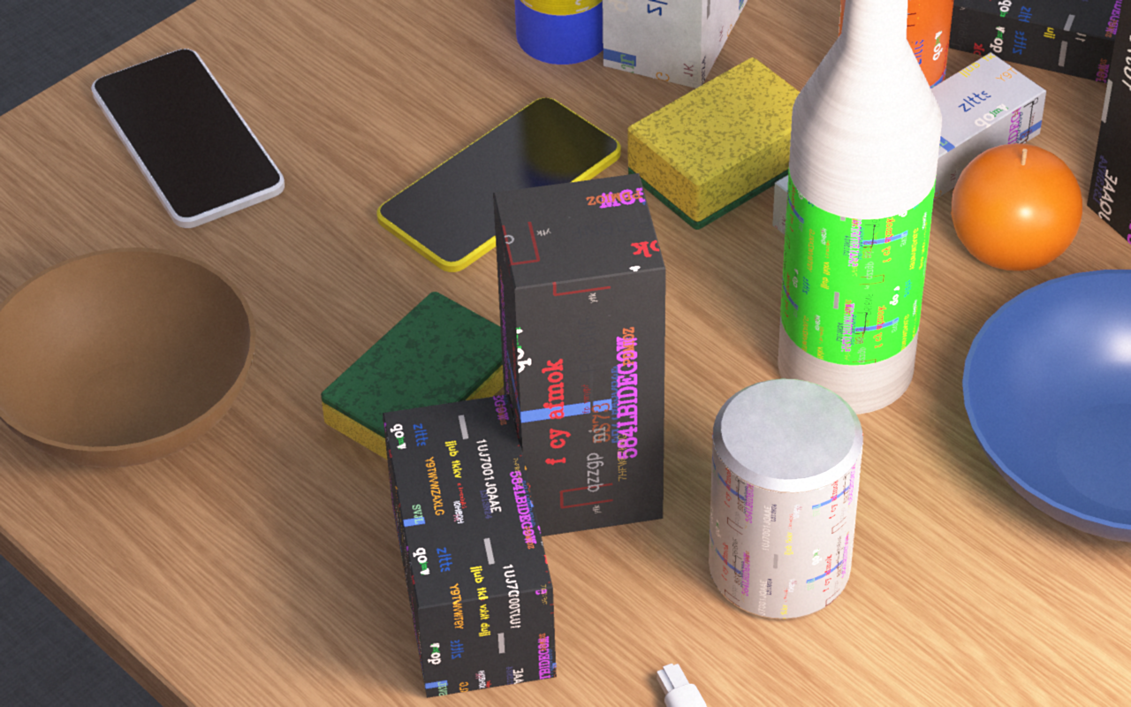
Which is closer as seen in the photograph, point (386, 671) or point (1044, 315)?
point (386, 671)

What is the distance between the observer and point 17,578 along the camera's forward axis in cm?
245.4

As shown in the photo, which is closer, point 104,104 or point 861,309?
point 861,309

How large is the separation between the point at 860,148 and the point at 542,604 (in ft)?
0.905

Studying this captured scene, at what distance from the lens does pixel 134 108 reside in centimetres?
163.0

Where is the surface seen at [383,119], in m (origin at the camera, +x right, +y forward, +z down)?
(-0.112, 1.631, -0.144)

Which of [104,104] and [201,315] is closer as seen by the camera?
[201,315]

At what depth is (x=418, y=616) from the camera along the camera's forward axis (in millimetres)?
1286

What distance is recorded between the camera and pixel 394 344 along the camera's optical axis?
1468mm

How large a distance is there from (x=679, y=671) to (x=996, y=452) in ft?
0.700

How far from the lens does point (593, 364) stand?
1.312m

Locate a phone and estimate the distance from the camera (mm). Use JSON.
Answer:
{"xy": [487, 165], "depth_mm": 1589}

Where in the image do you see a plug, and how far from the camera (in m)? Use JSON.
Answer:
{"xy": [679, 688], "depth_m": 1.320}

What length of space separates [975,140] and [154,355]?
495mm

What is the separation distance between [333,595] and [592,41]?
0.445 meters

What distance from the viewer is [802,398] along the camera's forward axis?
51.99 inches

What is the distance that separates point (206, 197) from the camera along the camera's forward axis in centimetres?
157.5

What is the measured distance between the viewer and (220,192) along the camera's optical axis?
157.8cm

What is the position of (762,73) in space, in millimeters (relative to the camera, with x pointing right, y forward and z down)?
(118, 1594, -168)
